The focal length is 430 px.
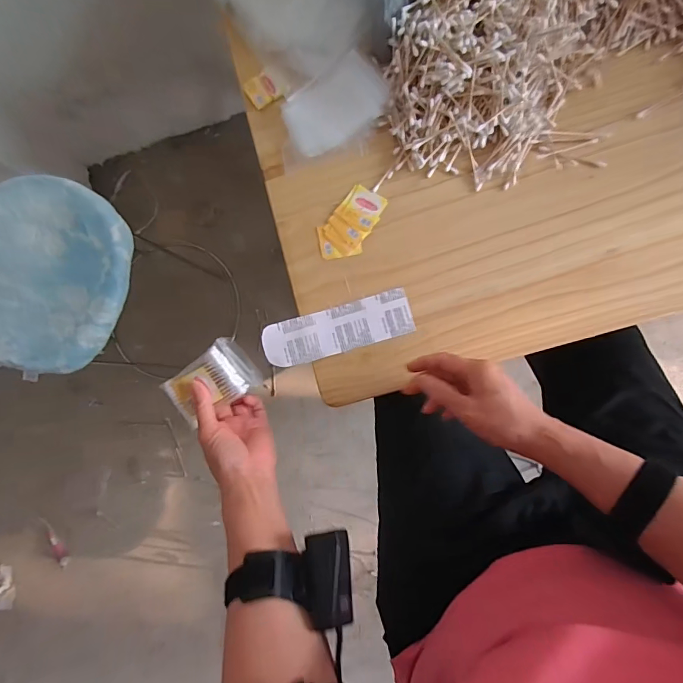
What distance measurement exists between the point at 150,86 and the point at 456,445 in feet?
3.287

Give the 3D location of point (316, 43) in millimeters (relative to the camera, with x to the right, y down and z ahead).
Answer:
(-30, -351, 501)

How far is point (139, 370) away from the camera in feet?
3.350

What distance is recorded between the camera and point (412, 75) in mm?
472

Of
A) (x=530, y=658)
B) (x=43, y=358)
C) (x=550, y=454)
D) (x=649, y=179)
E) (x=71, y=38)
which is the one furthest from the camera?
(x=71, y=38)

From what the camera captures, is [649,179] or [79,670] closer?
[649,179]

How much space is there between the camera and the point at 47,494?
1.050 meters

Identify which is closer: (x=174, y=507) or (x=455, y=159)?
(x=455, y=159)

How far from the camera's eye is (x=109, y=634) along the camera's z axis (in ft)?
3.526

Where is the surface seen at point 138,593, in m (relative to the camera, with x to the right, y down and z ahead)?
(-0.502, 0.623, 1.053)

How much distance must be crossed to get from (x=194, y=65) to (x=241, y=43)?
539 mm

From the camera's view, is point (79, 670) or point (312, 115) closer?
point (312, 115)

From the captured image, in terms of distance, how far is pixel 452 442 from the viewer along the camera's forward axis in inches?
17.89

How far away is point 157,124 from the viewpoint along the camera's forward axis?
102.0 cm

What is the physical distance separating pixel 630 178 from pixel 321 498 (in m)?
0.799

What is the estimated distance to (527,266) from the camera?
0.467 m

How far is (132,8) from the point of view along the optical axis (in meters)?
0.828

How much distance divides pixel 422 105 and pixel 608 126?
0.203m

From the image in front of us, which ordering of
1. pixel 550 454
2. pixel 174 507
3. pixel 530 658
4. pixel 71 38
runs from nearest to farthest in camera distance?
pixel 530 658
pixel 550 454
pixel 71 38
pixel 174 507

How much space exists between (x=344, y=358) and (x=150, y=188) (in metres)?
0.855

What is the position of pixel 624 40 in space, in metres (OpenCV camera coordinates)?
(0.312, -0.332, 0.470)

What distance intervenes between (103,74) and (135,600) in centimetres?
121.0

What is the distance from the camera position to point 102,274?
0.627 m
